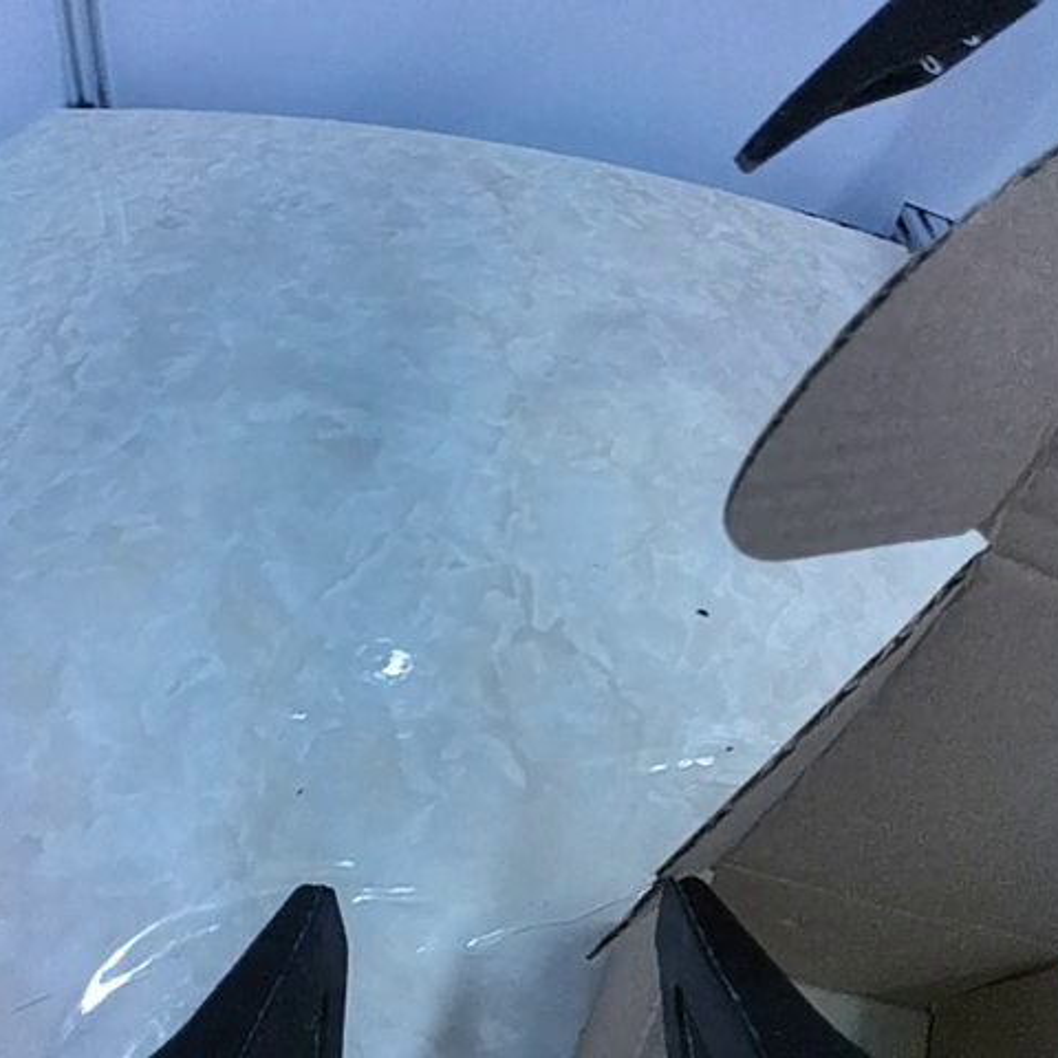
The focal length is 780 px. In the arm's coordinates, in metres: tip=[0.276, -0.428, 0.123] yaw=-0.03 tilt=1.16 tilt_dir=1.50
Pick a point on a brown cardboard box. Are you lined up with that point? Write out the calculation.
Brown cardboard box: at (968, 832)
Spot straight below the gripper: (463, 999)
Gap right in the image ≈ 0.091 m
Gap up in the image ≈ 0.011 m
Image right, in the arm's axes = (cos(yaw), sin(yaw)) = (cos(-0.03), sin(-0.03)) = (1.000, -0.030)
Image up, in the arm's axes = (-sin(yaw), cos(yaw)) = (0.030, 1.000)
Move = gap right × image right + gap up × image up = 0.091 × (1.000, -0.030) + 0.011 × (0.030, 1.000) = (0.091, 0.008) m
Goal = tip + move = (0.276, -0.428) + (0.091, 0.008) = (0.367, -0.420) m
Length of the move = √(0.091² + 0.008²) = 0.091 m
Lined up (within 0.02 m)? 0.091 ≥ 0.02, so no
